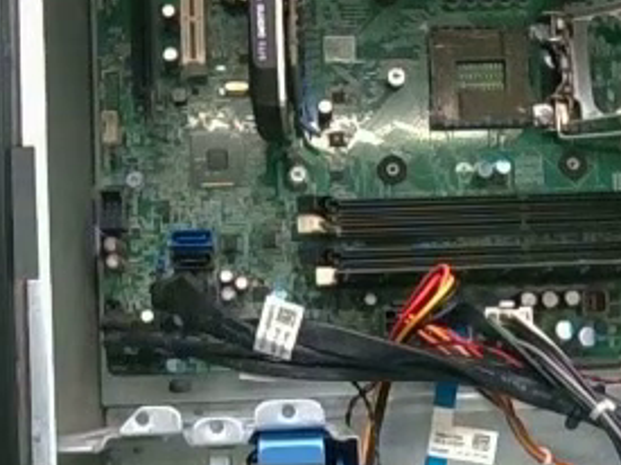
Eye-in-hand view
Give the pixel coordinates of the green motherboard.

column 385, row 73

Which of the two, the surface at column 366, row 163 or the surface at column 35, row 405, is further from the camera?

Of the surface at column 366, row 163 and the surface at column 35, row 405, the one with the larger depth is the surface at column 366, row 163.

For this image, is the surface at column 608, row 134 less than 200mm away from the camera?

No

